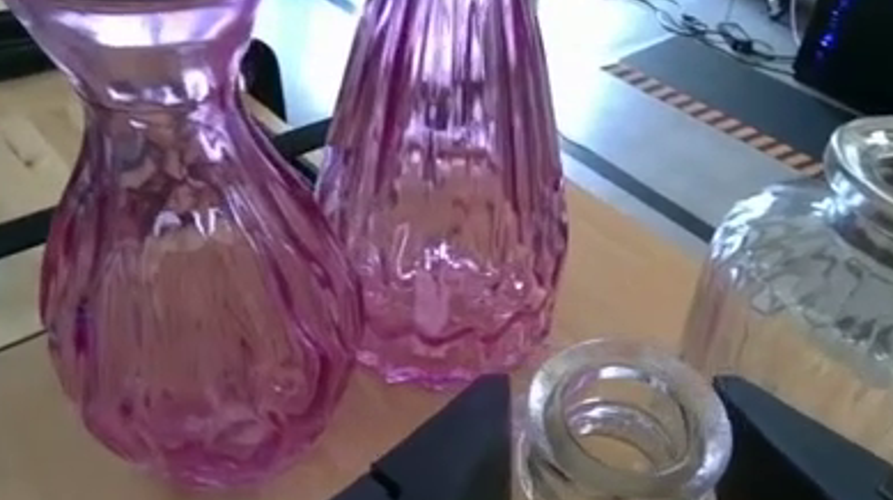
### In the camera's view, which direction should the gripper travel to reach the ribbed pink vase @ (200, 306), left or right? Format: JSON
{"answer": "left"}

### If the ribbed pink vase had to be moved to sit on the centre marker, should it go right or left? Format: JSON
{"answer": "right"}

